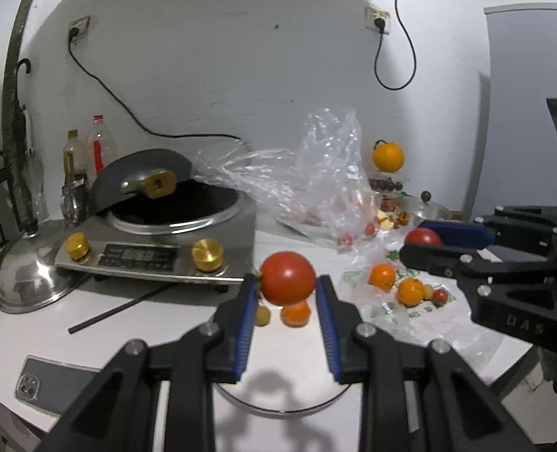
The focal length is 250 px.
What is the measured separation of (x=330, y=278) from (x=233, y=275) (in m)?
0.20

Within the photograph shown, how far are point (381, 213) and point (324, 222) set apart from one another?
24.6 centimetres

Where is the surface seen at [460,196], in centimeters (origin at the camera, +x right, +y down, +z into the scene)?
(81.9, -12.7, 90.2)

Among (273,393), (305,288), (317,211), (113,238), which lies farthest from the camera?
(317,211)

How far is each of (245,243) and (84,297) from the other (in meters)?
0.29

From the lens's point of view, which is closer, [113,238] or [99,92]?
[113,238]

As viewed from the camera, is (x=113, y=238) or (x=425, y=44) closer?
(x=113, y=238)

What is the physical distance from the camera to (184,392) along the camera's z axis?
0.05 m

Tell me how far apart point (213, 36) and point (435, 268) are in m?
0.76

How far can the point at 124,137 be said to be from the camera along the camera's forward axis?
0.62 m

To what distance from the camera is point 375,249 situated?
0.42 metres

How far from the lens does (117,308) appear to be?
29.4 cm

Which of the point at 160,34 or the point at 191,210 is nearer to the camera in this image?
the point at 191,210

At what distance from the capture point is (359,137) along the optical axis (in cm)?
49.4

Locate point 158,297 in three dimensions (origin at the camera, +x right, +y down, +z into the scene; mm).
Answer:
(-181, 108, 334)

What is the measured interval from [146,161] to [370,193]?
481 millimetres

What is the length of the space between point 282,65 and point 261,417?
0.77m

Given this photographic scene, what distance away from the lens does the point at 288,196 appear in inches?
20.50

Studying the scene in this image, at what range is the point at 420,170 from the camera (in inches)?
32.14

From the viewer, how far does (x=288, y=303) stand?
0.372ft

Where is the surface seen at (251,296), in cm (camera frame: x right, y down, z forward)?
(-1.1, 2.9, 10.1)

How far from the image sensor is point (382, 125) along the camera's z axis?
728mm

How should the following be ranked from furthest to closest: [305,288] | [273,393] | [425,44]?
[425,44] > [273,393] > [305,288]
